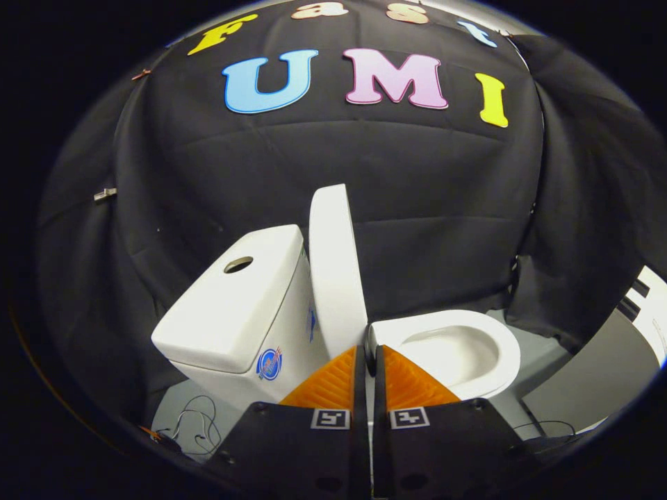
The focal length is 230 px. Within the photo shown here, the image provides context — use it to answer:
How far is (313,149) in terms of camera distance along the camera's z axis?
0.65 meters

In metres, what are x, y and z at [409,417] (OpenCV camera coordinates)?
(0.025, 0.071, 0.058)

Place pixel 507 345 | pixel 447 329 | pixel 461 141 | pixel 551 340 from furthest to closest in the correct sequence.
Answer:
pixel 551 340 → pixel 461 141 → pixel 447 329 → pixel 507 345

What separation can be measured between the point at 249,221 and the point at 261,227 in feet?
0.16

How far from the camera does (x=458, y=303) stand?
0.97 meters

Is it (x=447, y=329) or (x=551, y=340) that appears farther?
(x=551, y=340)

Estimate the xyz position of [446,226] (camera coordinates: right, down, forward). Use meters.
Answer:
(0.424, -0.106, 0.785)

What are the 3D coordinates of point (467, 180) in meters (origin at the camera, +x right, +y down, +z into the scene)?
(0.487, -0.310, 0.709)

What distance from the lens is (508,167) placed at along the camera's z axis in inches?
26.98

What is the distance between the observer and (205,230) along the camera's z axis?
0.72 meters

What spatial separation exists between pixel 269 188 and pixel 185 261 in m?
0.47

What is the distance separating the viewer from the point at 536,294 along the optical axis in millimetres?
849

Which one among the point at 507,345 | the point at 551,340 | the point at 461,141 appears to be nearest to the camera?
the point at 507,345

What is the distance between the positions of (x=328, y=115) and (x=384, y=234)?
0.50 m

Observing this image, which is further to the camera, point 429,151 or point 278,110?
point 429,151

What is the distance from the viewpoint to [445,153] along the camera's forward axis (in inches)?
26.24

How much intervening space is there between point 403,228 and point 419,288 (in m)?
0.32

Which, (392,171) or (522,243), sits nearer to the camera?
(392,171)

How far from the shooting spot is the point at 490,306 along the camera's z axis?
1.03 meters

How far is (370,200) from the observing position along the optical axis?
2.385 feet

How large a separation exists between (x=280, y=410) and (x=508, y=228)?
111.7 cm

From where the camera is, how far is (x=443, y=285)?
0.90 meters

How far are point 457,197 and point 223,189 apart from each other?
825mm
